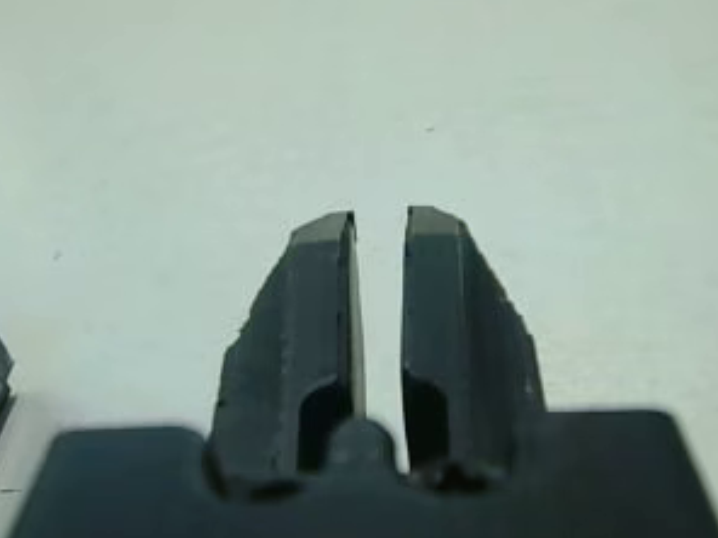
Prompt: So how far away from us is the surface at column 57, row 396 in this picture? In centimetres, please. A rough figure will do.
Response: 19cm

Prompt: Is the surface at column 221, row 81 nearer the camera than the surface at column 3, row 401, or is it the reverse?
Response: the surface at column 3, row 401

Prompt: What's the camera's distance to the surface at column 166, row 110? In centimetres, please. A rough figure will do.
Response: 34cm

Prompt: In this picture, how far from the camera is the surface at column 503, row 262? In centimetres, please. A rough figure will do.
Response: 21cm

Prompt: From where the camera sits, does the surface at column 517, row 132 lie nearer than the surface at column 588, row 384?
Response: no

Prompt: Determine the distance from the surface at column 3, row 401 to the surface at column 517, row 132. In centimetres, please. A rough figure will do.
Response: 19cm

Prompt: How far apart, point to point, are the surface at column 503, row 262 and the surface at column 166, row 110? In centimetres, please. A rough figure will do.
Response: 20cm

